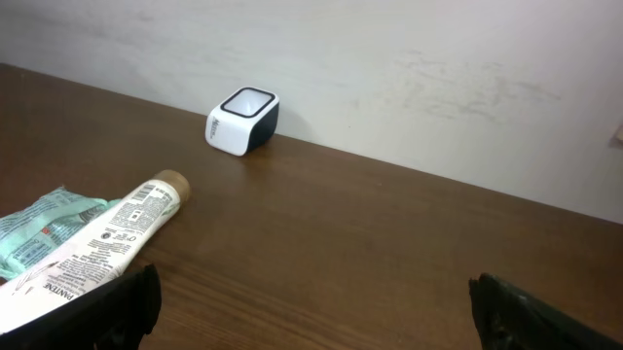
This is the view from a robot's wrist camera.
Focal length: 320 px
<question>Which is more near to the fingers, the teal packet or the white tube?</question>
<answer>The white tube.</answer>
